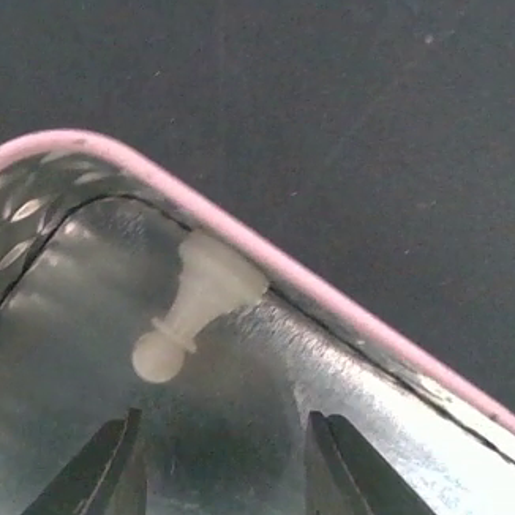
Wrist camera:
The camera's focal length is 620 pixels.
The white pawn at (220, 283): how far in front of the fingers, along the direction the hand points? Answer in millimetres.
It's 19 millimetres.
